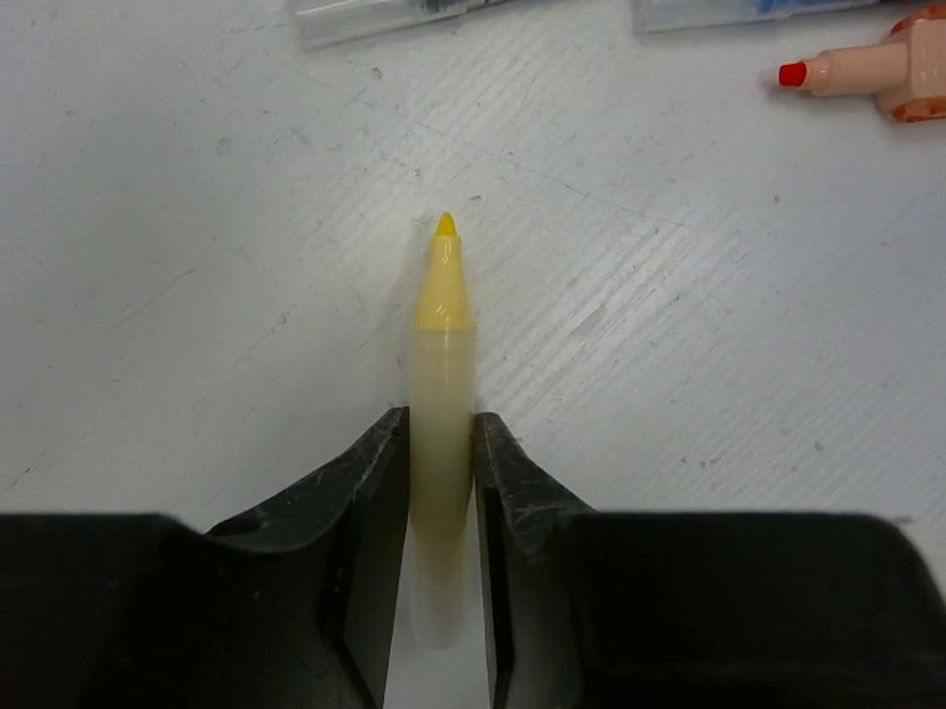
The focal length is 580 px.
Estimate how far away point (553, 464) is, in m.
0.159
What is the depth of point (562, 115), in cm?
14.8
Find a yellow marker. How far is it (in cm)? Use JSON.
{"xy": [445, 328], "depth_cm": 13.1}
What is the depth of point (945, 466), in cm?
17.3
